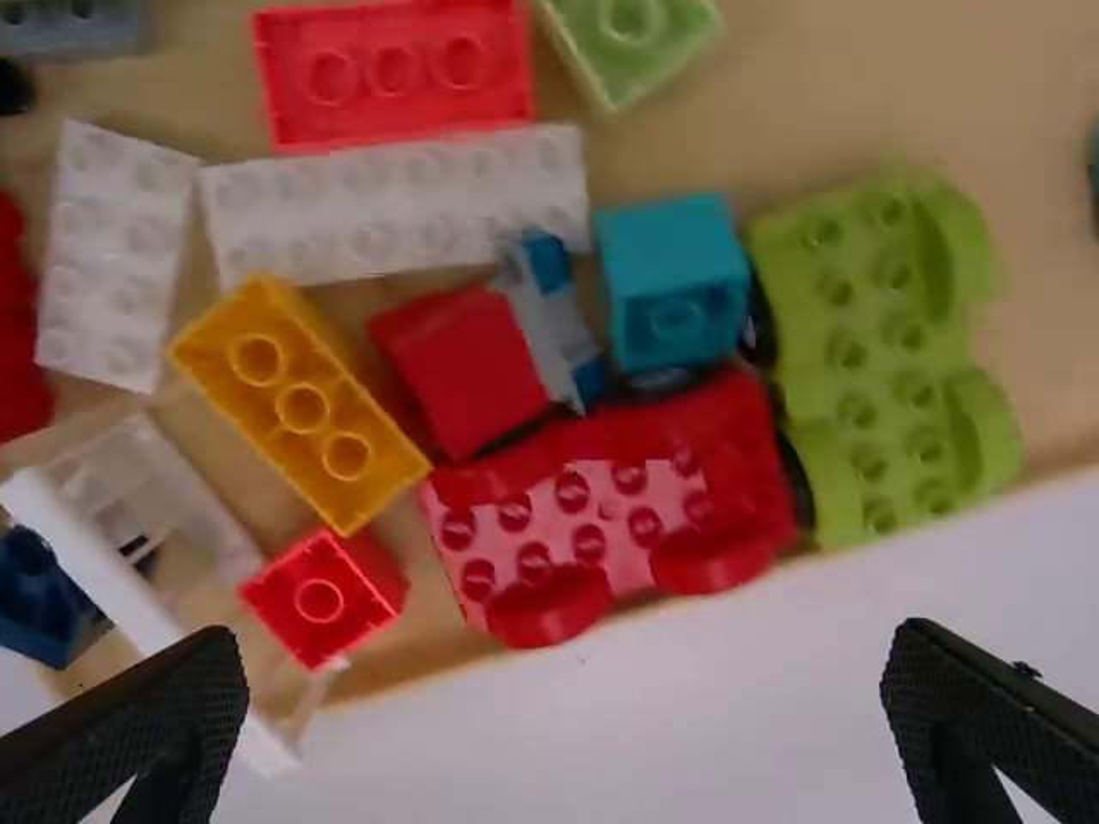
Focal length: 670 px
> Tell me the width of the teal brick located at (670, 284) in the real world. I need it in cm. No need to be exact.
About 3cm.
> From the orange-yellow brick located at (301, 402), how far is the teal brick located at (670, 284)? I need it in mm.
About 98mm.
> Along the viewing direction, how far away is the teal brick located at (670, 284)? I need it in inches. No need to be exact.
About 6in.
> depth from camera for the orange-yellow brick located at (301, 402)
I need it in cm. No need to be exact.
About 17cm.
